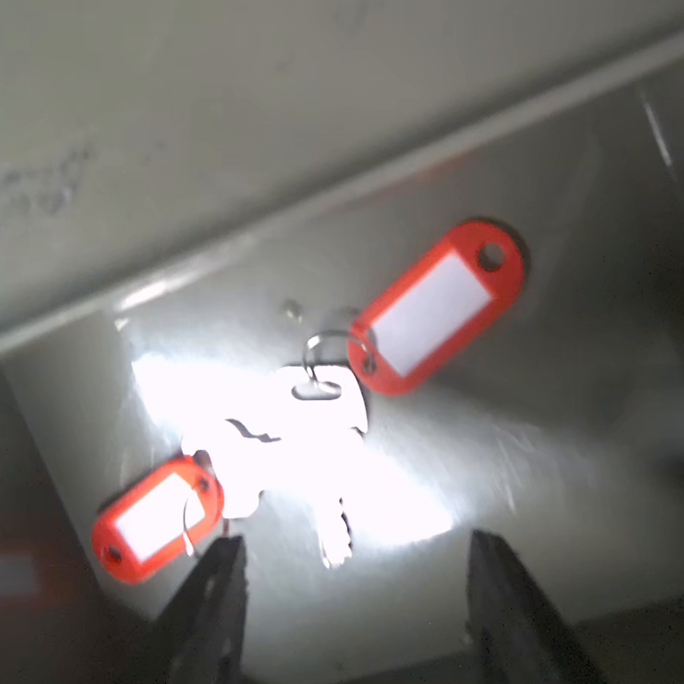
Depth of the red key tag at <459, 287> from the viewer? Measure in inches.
I'd estimate 4.8 in.

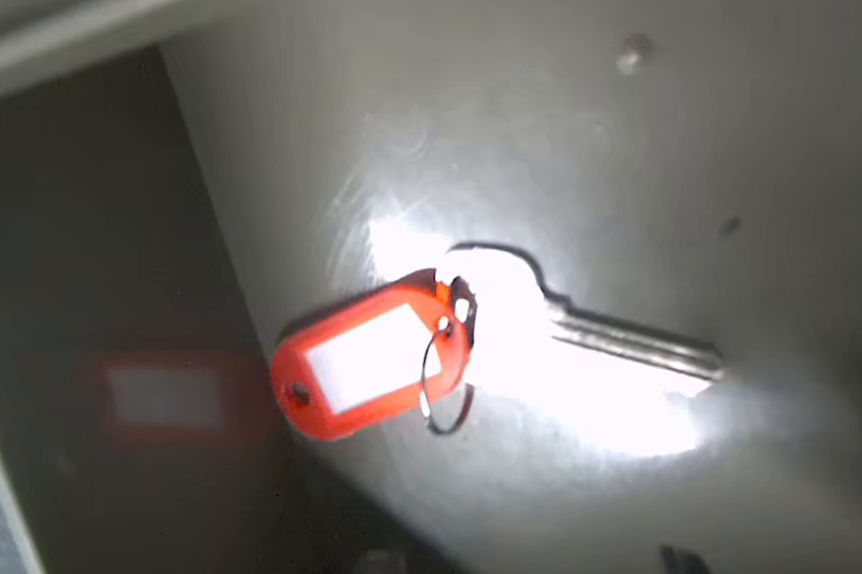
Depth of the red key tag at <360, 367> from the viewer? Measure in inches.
I'd estimate 5.5 in.

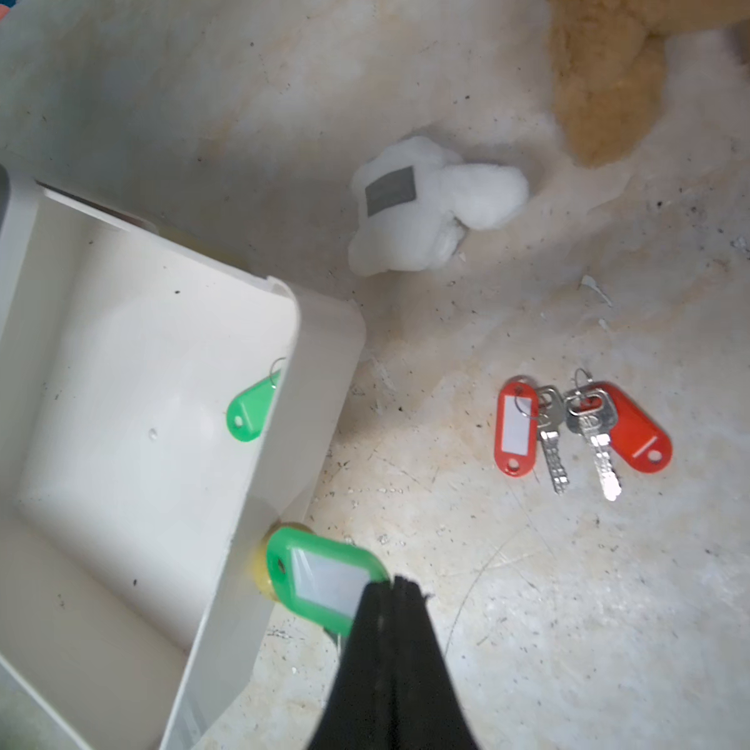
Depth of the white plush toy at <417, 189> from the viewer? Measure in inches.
I'd estimate 8.6 in.

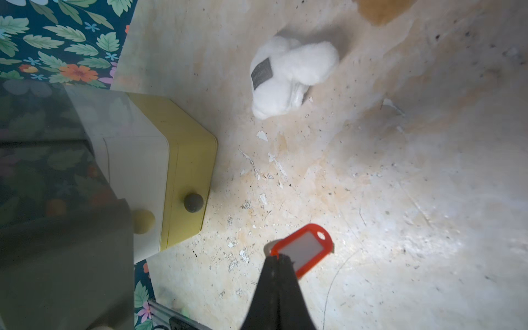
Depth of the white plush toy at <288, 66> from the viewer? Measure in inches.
I'd estimate 6.3 in.

